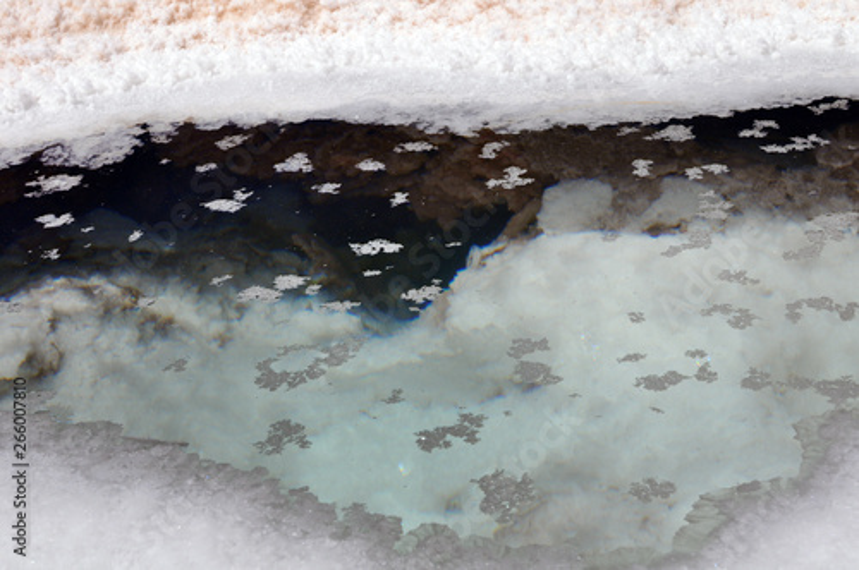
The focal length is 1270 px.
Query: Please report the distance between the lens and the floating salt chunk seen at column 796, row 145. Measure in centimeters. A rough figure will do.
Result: 144 cm
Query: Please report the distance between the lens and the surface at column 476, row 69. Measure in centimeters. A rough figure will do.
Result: 161 cm
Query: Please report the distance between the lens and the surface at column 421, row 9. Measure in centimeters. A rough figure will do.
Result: 166 cm
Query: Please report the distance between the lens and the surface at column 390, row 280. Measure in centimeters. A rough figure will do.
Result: 127 cm
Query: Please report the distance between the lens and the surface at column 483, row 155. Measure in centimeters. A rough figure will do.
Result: 146 cm
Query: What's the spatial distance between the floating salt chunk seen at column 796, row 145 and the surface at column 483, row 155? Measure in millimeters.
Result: 355 mm
